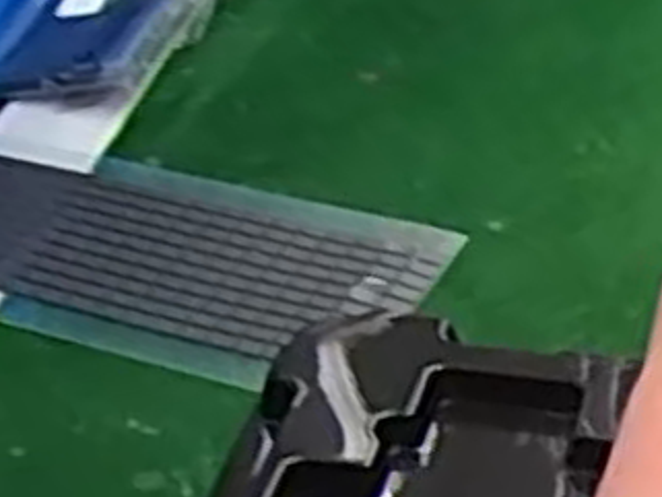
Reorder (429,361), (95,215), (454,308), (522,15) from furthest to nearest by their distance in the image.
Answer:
1. (522,15)
2. (95,215)
3. (454,308)
4. (429,361)

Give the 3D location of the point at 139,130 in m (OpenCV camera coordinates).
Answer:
(-0.054, -0.033, 0.445)

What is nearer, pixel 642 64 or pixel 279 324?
pixel 279 324

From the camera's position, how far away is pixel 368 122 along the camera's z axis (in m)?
0.44

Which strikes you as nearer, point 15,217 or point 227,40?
point 15,217

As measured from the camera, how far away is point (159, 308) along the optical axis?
0.38 m

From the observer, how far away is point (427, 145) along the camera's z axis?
419 millimetres

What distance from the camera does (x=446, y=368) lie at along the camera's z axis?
0.31 metres

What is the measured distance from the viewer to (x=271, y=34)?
483 mm

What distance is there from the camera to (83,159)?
0.44 metres

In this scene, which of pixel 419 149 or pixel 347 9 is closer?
pixel 419 149

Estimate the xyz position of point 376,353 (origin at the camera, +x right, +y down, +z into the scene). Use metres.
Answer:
(0.009, 0.022, 0.319)

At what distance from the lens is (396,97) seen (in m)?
0.44

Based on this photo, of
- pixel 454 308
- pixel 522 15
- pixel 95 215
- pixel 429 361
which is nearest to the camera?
pixel 429 361

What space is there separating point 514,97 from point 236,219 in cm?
9.1

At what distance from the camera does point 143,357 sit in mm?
367

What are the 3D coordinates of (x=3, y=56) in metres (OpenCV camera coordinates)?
(-0.098, -0.058, 0.473)

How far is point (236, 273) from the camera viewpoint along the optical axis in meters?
0.39

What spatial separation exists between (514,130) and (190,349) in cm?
11.5

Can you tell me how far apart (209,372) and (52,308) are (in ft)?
0.16

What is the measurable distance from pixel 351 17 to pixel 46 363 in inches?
6.73

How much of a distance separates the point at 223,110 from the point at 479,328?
0.409 feet

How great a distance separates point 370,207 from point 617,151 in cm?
7.1
